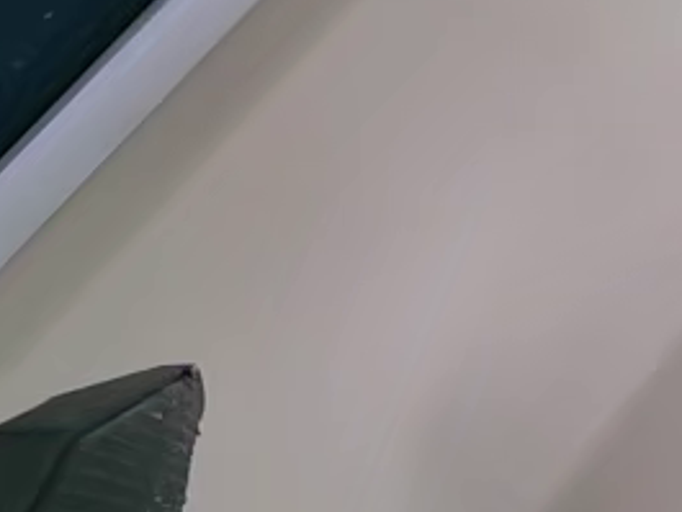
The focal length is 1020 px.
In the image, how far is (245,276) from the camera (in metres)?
0.162

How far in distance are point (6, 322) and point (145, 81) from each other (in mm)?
42

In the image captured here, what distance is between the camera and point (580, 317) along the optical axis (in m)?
0.161

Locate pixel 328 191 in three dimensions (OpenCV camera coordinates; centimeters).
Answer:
(-0.2, -1.0, 16.5)

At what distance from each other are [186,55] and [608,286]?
76 mm

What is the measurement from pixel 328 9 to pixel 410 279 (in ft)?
0.153

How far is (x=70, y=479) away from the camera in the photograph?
0.074 metres

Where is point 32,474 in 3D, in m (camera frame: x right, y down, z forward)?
(-0.021, 0.015, 0.073)

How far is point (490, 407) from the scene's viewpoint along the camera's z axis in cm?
15.9

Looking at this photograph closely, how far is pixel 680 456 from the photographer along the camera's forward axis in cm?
15.5

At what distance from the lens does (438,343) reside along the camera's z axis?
0.527 ft

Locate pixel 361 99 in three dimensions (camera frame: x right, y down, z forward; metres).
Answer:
(0.004, -0.025, 0.169)

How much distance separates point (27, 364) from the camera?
15.9cm

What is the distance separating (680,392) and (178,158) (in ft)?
0.289

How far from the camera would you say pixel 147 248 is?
163mm

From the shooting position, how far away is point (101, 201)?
164 millimetres
